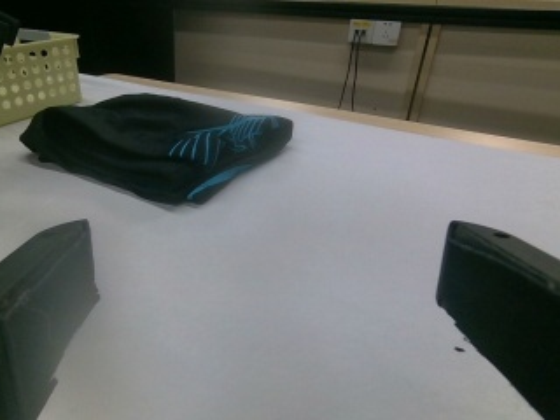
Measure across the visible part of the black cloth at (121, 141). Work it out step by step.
Real span ≈ 20.9 cm
Edges: (30, 125), (254, 165)
Apparent span = sqrt((254 - 30)^2 + (165 - 125)^2) = 228 px
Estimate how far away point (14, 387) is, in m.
0.061
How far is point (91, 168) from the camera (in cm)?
31.5
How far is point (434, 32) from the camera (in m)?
1.271
